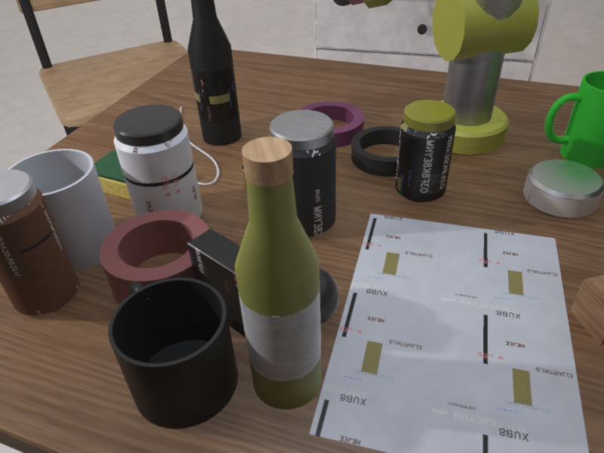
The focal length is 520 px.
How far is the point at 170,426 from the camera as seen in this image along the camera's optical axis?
422 mm

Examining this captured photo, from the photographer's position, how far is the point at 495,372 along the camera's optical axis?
454 mm

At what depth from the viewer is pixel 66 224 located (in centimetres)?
53.6

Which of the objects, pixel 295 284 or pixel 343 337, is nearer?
pixel 295 284

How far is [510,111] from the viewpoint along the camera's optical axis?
83.4 centimetres

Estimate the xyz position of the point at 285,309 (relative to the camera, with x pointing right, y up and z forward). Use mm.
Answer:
(-11, -57, 357)

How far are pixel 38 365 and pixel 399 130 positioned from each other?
0.54 meters

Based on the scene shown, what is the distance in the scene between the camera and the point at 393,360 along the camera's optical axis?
46.7 cm

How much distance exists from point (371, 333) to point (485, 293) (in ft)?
0.42

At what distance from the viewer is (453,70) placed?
2.297 ft

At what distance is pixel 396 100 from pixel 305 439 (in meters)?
0.62

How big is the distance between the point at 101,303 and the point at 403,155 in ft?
1.24

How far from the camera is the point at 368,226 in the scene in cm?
61.8

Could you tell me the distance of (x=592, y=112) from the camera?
0.66 metres

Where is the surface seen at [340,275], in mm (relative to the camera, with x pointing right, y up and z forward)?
(41, -52, 555)

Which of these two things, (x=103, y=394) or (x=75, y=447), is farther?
(x=103, y=394)
